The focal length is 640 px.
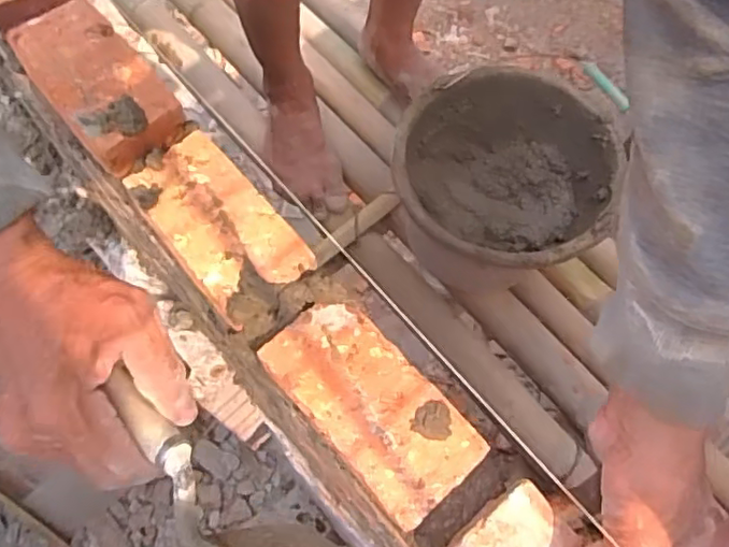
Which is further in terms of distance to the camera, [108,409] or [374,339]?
[374,339]

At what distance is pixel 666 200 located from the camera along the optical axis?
29.2 cm

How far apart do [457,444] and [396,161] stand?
0.394 meters

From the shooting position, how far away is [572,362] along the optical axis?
0.884 meters

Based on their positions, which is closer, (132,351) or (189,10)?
(132,351)

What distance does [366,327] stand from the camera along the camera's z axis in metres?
0.470

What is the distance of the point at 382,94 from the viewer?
107.1 cm

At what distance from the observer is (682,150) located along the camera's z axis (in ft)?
0.951

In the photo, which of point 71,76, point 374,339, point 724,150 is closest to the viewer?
point 724,150

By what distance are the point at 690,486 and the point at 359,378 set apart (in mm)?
208

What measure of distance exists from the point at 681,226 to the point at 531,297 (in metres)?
0.639

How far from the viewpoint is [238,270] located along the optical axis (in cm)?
48.3

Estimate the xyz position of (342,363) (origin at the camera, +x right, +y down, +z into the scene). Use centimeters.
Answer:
(-1.6, 6.3, 45.8)

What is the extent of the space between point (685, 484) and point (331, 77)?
892 mm

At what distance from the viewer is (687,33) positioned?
0.264m

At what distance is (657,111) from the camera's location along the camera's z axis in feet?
0.939

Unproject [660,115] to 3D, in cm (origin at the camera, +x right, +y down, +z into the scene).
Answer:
(13.2, -7.1, 28.6)

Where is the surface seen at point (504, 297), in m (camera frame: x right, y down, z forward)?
(0.200, 0.033, 0.927)

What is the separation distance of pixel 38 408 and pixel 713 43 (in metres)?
0.334

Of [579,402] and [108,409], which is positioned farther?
[579,402]

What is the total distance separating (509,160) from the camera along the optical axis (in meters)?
0.886

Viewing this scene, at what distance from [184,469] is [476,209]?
620 mm

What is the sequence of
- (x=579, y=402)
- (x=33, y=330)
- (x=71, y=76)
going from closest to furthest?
(x=33, y=330) → (x=71, y=76) → (x=579, y=402)
